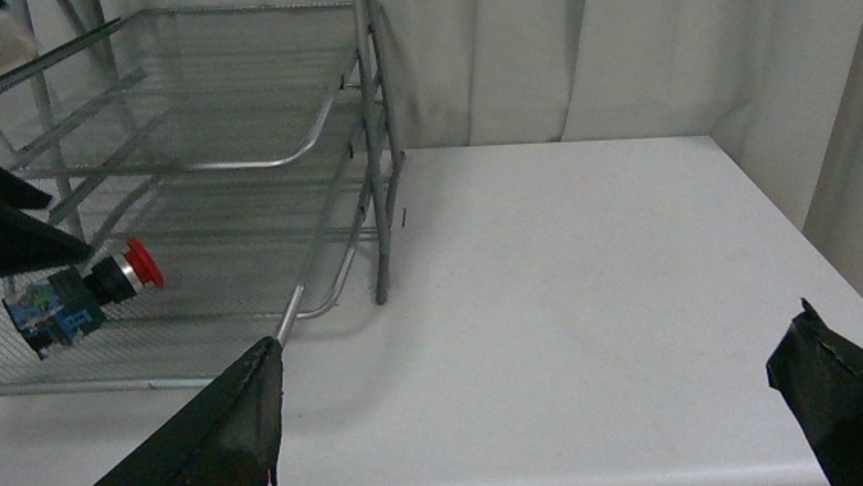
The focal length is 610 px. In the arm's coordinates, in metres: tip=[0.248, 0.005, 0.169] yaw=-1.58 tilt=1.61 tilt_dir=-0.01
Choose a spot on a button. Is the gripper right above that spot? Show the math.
Button: pixel (83, 289)
Spot straight below the gripper: below the image
Offset right in the image ≈ -0.231 m
Offset up in the image ≈ 0.208 m
Image right, in the arm's axes = (cos(yaw), sin(yaw)) = (cos(-1.58), sin(-1.58)) = (-0.009, -1.000)
Image up, in the arm's axes = (-sin(yaw), cos(yaw)) = (1.000, -0.009)
Move = offset right × image right + offset up × image up = -0.231 × (-0.009, -1.000) + 0.208 × (1.000, -0.009) = (0.210, 0.229) m
Target = tip + move = (0.248, 0.005) + (0.210, 0.229) = (0.458, 0.234) m
Distance to move = √(0.210² + 0.229²) = 0.311 m
Lined up (within 0.02 m)? 0.311 ≥ 0.02, so no
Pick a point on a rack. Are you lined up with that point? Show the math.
Rack: pixel (362, 26)
Spot straight below the gripper: below the image
Offset right in the image ≈ -0.089 m
Offset up in the image ≈ 0.425 m
Image right, in the arm's axes = (cos(yaw), sin(yaw)) = (cos(-1.58), sin(-1.58)) = (-0.009, -1.000)
Image up, in the arm's axes = (-sin(yaw), cos(yaw)) = (1.000, -0.009)
Move = offset right × image right + offset up × image up = -0.089 × (-0.009, -1.000) + 0.425 × (1.000, -0.009) = (0.426, 0.085) m
Target = tip + move = (0.248, 0.005) + (0.426, 0.085) = (0.674, 0.090) m
Distance to move = √(0.426² + 0.085²) = 0.434 m
Lined up (within 0.02 m)? 0.434 ≥ 0.02, so no
